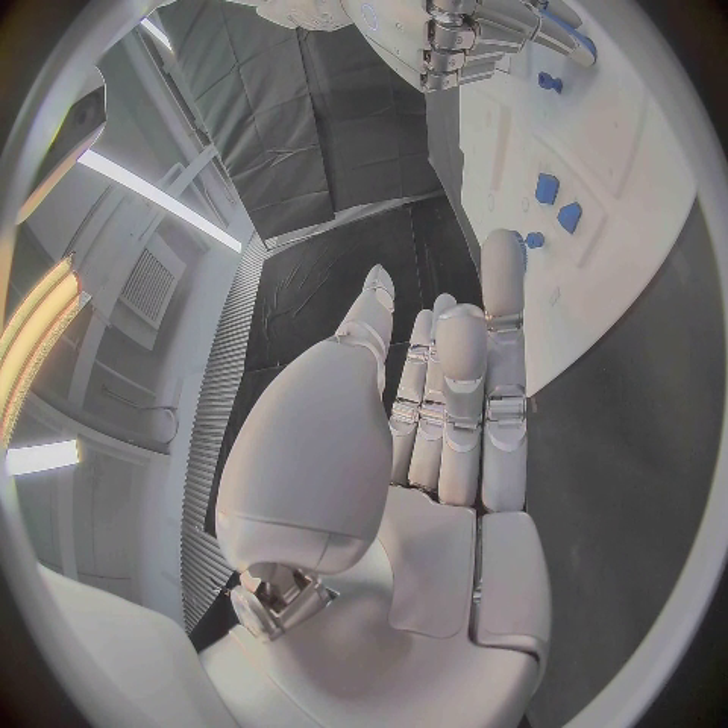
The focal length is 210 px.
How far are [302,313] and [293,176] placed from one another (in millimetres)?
692

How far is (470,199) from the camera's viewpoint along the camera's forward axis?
33.6cm

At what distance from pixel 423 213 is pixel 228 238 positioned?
5.871 feet

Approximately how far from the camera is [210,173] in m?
1.857

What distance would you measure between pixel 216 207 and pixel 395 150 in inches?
101.11

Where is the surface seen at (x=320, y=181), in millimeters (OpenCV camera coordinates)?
(-284, -878, 1059)

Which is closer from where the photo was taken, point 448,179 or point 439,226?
point 448,179

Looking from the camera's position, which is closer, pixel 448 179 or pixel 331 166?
pixel 448 179

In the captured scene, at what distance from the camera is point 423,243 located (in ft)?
3.384

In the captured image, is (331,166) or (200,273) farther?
(200,273)

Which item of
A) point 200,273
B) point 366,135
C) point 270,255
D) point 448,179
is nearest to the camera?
point 448,179

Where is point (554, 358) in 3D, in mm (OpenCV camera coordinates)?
(222, -2, 186)

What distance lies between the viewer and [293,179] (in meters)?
1.037

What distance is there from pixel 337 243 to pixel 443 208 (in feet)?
2.276

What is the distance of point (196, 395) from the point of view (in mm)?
1397

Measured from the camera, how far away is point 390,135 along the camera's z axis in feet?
2.870

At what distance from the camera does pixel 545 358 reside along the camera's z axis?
0.669 ft

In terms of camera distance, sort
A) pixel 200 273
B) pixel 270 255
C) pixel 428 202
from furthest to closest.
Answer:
pixel 200 273
pixel 270 255
pixel 428 202

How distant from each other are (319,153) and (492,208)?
110.0 cm

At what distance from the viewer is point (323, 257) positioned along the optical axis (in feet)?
4.090

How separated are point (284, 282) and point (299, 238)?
363 mm

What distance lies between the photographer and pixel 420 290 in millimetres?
941

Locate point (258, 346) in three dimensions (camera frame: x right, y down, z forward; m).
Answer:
(-0.677, -0.074, 1.177)
